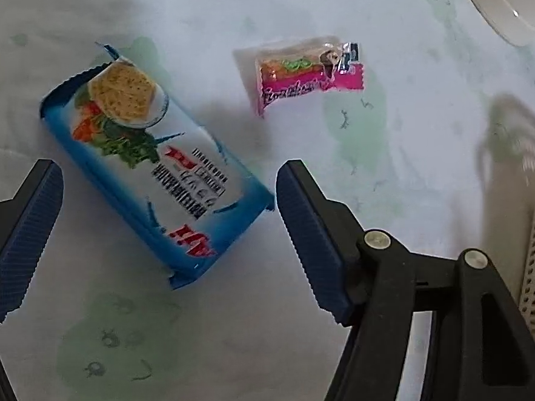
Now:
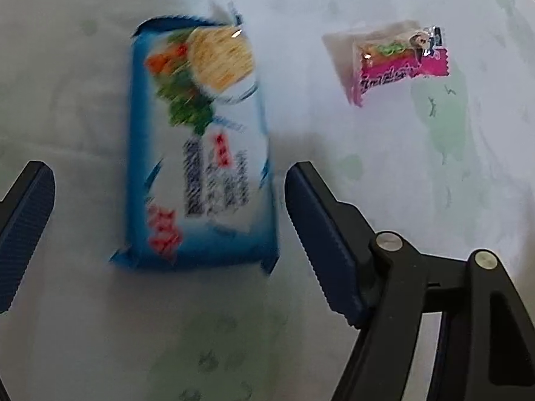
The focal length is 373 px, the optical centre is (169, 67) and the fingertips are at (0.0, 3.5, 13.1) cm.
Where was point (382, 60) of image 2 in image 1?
[286, 75]
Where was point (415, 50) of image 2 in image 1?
[323, 66]
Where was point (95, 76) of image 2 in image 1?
[25, 83]
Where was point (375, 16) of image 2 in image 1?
[292, 32]
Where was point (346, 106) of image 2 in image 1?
[251, 117]
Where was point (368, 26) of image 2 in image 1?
[283, 42]
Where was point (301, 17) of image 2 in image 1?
[215, 34]
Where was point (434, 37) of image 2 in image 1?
[350, 53]
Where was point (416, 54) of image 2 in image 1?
[325, 69]
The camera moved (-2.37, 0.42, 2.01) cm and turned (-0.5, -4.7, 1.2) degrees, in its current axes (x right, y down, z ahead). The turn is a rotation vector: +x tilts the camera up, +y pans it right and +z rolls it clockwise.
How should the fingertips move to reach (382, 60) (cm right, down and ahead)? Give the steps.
In image 1: (286, 75)
Lens distortion: too large to triangulate
Estimated depth: about 14.3 cm
Right of the camera: about 9.2 cm
Down from the camera: about -0.3 cm
Offset = (right, down, depth) - fingertips = (9.2, -0.3, 14.3) - (0.0, 3.5, 13.1) = (9.2, -3.8, 1.2) cm
Would closing now pinch that exact spot? no
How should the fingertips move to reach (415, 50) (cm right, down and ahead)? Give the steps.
In image 1: (323, 66)
Lens distortion: too large to triangulate
Estimated depth: about 14.6 cm
Right of the camera: about 11.4 cm
Down from the camera: about -0.8 cm
Offset = (right, down, depth) - fingertips = (11.4, -0.8, 14.6) - (0.0, 3.5, 13.1) = (11.4, -4.3, 1.5) cm
Would closing now pinch that exact spot? no
